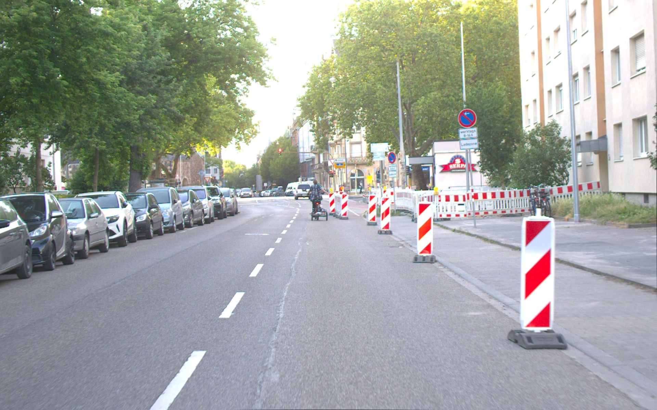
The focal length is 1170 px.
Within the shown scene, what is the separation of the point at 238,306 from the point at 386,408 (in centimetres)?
701

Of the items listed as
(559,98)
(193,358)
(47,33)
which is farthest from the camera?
(559,98)

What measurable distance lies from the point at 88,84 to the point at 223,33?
20.0 meters

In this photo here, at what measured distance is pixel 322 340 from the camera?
1167cm

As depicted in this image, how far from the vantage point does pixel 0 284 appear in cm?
1793

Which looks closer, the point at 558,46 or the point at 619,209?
the point at 619,209

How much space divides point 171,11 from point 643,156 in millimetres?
28212

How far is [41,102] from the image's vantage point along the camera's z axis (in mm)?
38900

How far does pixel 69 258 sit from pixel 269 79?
3940 cm

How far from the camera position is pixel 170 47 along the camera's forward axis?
52781 mm

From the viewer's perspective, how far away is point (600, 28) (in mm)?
48177

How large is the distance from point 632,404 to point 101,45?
107 feet

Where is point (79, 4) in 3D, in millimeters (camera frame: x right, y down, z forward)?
(-8114, -6436, 38593)

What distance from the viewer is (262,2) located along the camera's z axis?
6592cm

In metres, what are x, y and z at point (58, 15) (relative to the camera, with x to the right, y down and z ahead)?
(-8.82, -6.07, 38.52)

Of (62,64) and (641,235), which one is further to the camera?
(62,64)

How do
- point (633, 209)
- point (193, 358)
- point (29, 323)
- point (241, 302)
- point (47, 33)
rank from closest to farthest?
1. point (193, 358)
2. point (29, 323)
3. point (241, 302)
4. point (633, 209)
5. point (47, 33)

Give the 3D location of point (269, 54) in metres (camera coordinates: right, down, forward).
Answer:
(-2.99, -7.73, 62.15)

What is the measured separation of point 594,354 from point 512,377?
5.28 ft

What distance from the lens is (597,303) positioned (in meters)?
14.6

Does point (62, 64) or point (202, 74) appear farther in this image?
point (202, 74)

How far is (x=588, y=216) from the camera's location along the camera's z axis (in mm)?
36328

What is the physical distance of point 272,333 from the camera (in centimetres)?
1228
